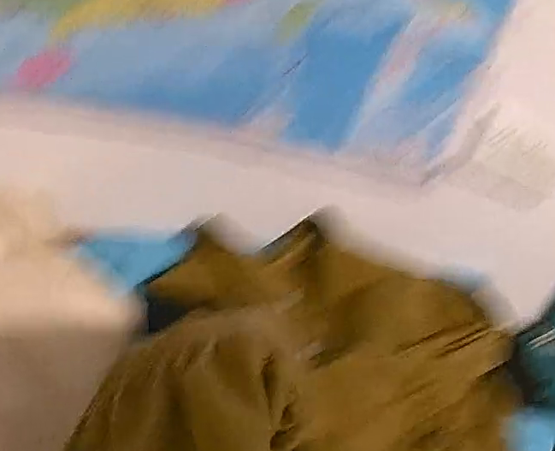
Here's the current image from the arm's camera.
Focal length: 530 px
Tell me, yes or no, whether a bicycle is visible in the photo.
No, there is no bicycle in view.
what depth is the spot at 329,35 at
about 41.4 centimetres
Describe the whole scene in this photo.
The photo is blurred, with a crumpled brown cloth item filling much of the lower part. Behind it is a pale surface, and a mostly blue area with patches of yellow, pink and green runs across the top. There is a blurry beige shape at the lower left and something dark teal at the right edge.
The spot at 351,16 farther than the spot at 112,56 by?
about 7.4 centimetres
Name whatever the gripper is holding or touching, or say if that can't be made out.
Can't be made out; no gripper is clearly visible.
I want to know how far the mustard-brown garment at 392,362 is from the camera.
about 43.1 centimetres
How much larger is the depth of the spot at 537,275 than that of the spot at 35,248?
about 60.3 centimetres
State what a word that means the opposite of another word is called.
It is called an antonym.
